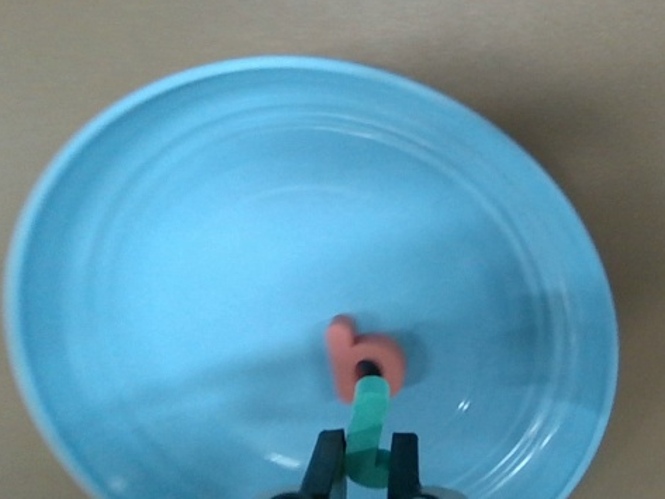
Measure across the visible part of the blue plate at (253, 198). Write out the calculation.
Physical size ≈ 18.5 cm
Edges: (5, 294), (606, 284)
Apparent size = √((606 − 5)² + (294 − 284)²) = 601 px
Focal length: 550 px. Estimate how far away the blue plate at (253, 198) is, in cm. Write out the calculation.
Distance from the camera = focal length × physical size / apparent size = 550 × 18.5 / 601 = 16.9 cm
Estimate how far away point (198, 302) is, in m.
0.190
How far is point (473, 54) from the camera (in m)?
0.165
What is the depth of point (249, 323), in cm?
19.2
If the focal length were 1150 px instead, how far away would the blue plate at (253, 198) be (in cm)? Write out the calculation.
Distance from the camera = focal length × physical size / apparent size = 1150 × 18.5 / 601 = 35.4 cm
